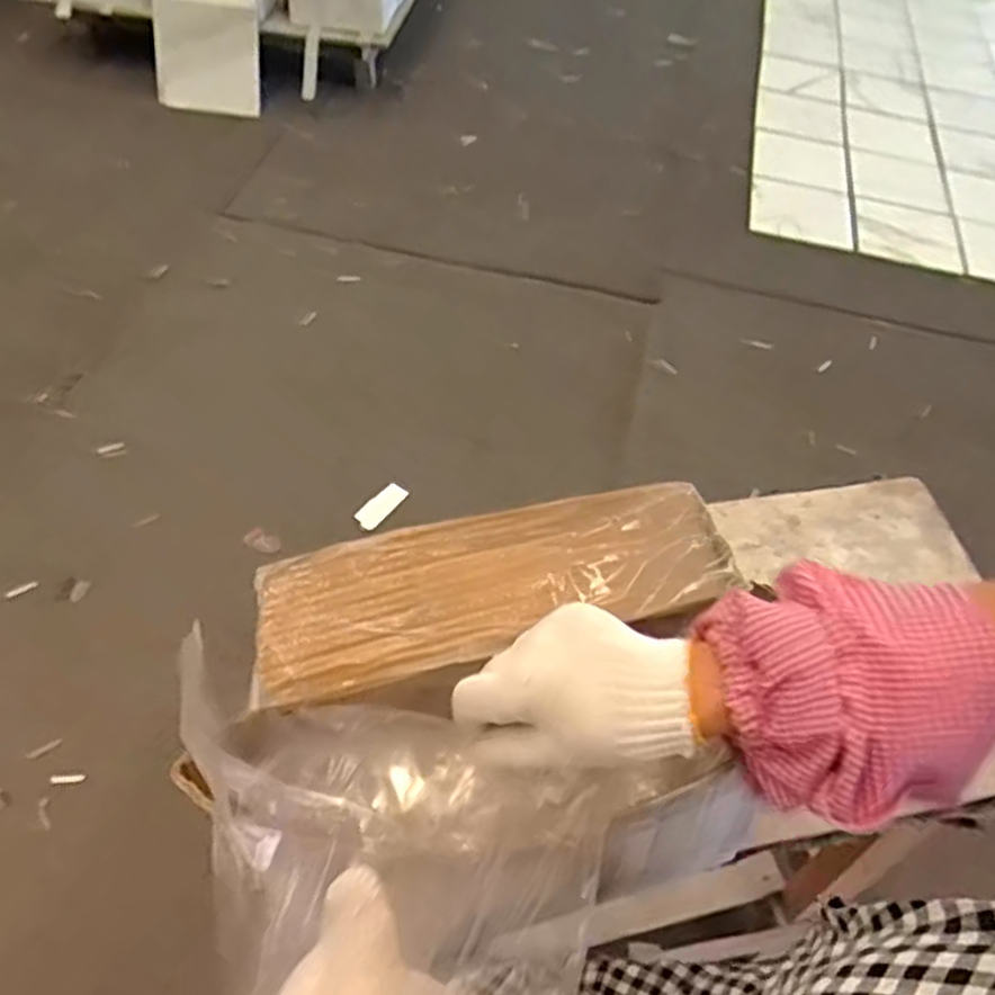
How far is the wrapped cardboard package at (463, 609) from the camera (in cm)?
49.1
